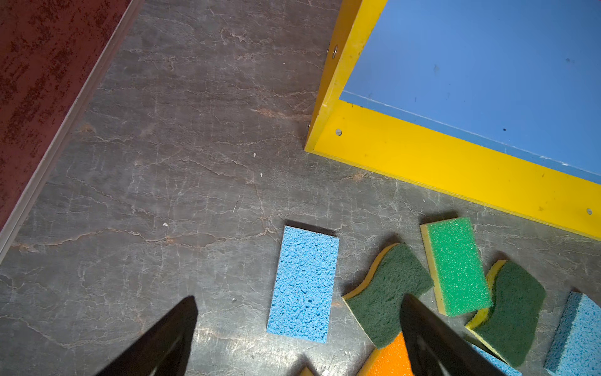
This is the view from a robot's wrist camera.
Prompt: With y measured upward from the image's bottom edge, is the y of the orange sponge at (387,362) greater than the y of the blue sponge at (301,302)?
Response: no

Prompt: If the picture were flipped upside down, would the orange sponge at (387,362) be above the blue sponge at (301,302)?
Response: yes

